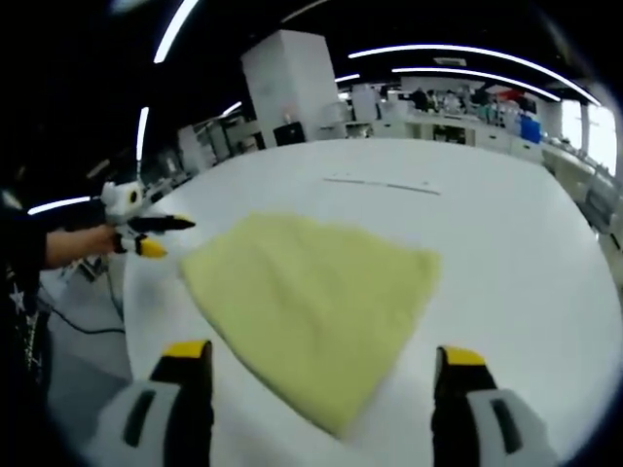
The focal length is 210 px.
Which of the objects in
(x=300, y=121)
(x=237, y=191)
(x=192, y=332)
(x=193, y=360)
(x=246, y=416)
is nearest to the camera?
(x=193, y=360)

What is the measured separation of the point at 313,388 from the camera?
0.137 m

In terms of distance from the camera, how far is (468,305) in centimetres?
16.0

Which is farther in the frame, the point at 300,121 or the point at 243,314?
the point at 300,121

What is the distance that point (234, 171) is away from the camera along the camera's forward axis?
1.003 m

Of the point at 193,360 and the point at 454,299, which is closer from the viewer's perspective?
the point at 193,360

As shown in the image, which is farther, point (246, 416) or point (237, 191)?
point (237, 191)

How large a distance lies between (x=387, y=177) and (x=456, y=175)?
0.182 meters

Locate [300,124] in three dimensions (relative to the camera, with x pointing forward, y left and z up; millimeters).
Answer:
(2329, 272, 1694)

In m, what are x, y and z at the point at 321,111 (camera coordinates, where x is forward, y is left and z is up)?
(2.449, -0.012, 2.021)

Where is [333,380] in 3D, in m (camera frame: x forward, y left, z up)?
(0.140, -0.010, -0.103)

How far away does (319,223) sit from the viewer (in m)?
0.334

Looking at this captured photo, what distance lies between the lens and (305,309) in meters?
0.199

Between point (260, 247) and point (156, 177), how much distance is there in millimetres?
5816

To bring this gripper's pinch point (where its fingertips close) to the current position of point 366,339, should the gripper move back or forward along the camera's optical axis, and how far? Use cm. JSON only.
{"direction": "forward", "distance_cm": 3.1}

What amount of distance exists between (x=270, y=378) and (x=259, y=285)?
0.392 ft

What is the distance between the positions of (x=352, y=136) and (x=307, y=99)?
0.834 m

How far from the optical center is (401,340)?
15.3 cm

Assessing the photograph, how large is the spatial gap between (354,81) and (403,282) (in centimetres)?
662.8

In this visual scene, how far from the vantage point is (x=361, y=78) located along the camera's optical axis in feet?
13.928

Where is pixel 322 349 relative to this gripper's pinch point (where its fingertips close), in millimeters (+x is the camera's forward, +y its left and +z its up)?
(36, 10, -30)

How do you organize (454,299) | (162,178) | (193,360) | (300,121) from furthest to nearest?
(162,178), (300,121), (454,299), (193,360)

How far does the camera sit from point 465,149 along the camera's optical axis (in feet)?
1.948

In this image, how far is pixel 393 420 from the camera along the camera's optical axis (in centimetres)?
10.3

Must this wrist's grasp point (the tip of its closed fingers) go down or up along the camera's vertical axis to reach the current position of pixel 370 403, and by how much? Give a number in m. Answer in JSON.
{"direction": "down", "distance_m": 0.057}

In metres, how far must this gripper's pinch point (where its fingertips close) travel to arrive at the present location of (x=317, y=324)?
0.058

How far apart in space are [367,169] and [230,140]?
5.894 m
